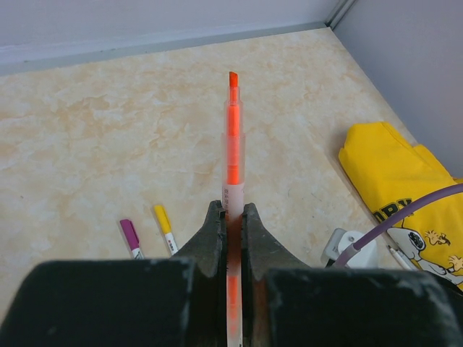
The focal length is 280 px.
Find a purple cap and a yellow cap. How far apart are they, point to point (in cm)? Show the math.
Purple cap: pixel (126, 223), depth ≈ 36.8 cm
Yellow cap: pixel (160, 211), depth ≈ 38.9 cm
Gap in the image plane ≈ 4.1 cm
Depth gap = 38.9 - 36.8 = 2.1 cm
Total distance = √(gap in the image plane² + depth gap²) = √(4.1² + 2.1²) = 4.6 cm
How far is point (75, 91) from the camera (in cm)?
43.0
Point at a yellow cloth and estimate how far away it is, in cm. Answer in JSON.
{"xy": [391, 173], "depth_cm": 52.9}
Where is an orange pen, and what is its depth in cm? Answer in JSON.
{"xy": [234, 136], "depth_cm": 11.4}
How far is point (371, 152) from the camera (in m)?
0.537
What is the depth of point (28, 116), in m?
0.389
